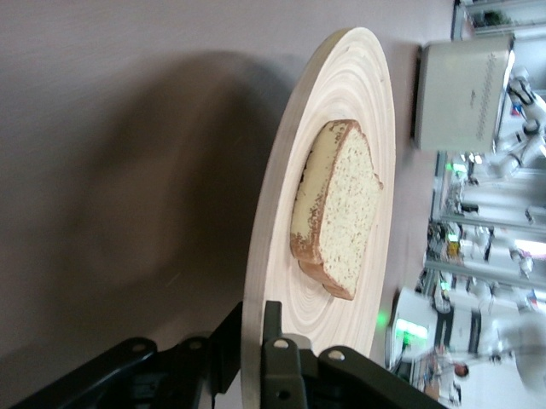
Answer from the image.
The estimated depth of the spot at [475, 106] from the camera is 70.4 centimetres.
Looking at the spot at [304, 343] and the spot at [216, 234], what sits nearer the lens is the spot at [304, 343].
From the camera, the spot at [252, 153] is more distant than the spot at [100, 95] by 10.2 centimetres.
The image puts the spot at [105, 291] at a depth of 15.3 centimetres.
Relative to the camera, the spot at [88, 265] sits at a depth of 14.4 centimetres.
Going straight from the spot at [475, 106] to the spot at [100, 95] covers 77.6 centimetres.
